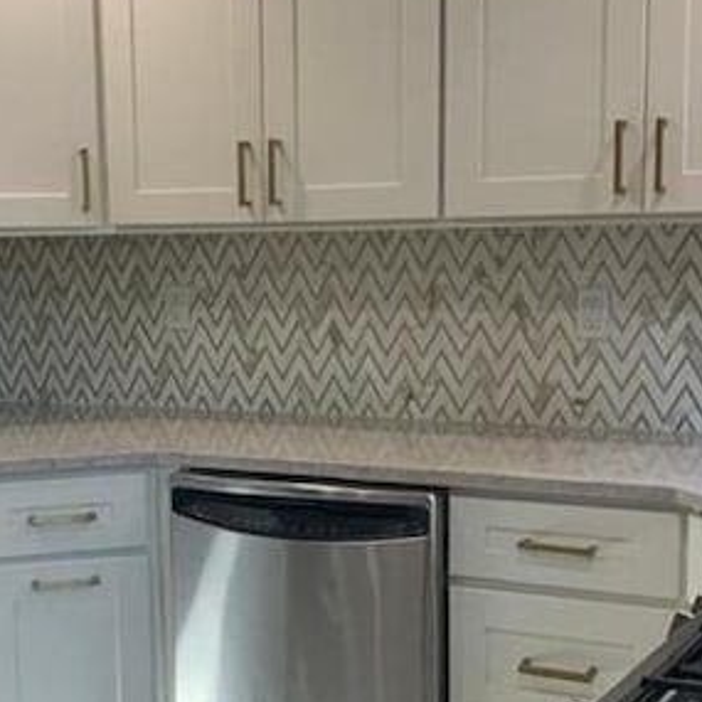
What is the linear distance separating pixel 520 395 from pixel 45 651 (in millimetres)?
1222

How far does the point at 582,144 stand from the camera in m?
3.10

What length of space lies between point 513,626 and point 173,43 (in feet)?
4.91

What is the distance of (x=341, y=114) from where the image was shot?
3296 millimetres

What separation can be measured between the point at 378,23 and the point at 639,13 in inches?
21.3

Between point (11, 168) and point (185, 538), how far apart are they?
95 centimetres

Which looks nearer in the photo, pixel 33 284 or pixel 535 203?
pixel 535 203

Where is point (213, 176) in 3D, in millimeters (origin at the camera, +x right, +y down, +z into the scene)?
(-311, -390, 3431)

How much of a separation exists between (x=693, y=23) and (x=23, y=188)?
4.90ft

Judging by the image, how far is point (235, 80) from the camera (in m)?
3.39

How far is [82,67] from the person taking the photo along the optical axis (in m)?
3.51

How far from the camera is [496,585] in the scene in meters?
2.98

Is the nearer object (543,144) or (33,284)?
(543,144)

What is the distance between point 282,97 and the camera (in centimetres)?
335

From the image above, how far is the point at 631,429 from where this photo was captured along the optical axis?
3413 millimetres

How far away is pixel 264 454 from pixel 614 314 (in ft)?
2.79

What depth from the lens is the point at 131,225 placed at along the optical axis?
3.53 meters

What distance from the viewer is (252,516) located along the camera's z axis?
3148 millimetres

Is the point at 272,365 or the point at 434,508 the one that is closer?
the point at 434,508

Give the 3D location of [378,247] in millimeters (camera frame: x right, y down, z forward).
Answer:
(62, -242, 3634)

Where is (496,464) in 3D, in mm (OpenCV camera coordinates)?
(286, 226, 3028)
